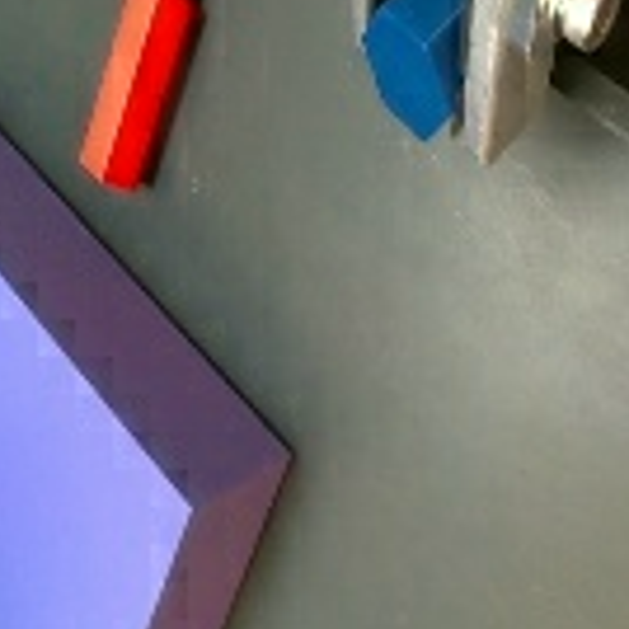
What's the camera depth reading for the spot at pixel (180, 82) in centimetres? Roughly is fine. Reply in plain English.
27 centimetres from the camera.
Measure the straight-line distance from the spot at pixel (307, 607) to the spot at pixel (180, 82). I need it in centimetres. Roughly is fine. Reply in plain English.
Straight line: 14 centimetres.
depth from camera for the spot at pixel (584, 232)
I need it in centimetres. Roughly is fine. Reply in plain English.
The depth is 20 centimetres.
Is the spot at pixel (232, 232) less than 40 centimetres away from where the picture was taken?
yes
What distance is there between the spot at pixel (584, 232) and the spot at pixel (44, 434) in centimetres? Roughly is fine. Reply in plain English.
Best guess: 17 centimetres.
